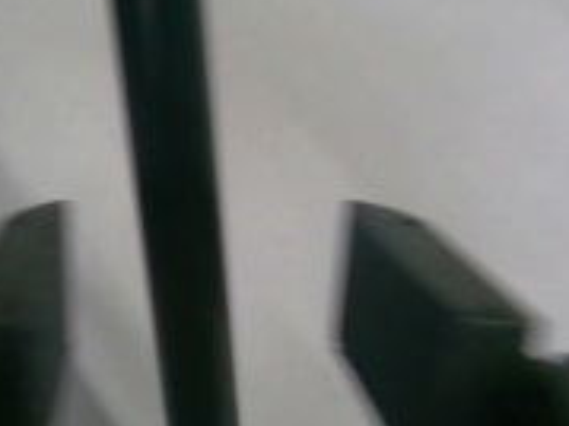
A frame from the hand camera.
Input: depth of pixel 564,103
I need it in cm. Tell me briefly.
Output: The distance from the camera to pixel 564,103 is 22.2cm.
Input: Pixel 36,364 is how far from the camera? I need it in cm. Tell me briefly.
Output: In this image, the depth of pixel 36,364 is roughly 7.1cm.
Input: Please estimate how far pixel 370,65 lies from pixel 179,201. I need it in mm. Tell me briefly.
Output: Pixel 370,65 and pixel 179,201 sit about 146mm from each other.
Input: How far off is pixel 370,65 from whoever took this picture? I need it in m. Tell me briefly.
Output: Pixel 370,65 has a depth from the camera of 0.218m.
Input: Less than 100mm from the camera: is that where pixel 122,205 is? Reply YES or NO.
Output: NO
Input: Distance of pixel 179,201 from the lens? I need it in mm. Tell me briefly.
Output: The depth of pixel 179,201 is 83mm.
